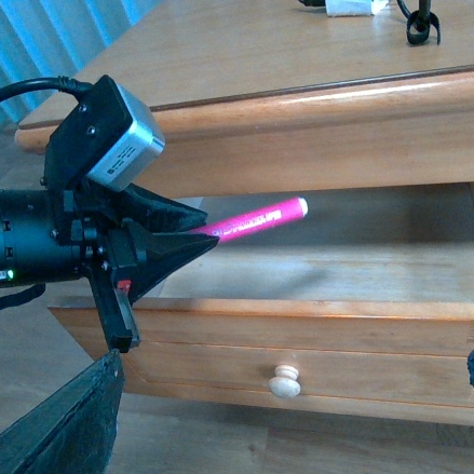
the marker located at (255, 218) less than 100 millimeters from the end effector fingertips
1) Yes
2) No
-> 2)
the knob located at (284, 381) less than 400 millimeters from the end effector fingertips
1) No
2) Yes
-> 2)
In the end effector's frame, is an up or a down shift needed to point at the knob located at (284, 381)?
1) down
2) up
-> 1)
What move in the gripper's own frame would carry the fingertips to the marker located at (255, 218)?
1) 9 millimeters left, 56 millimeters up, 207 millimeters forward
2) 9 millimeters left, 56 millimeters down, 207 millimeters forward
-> 2)
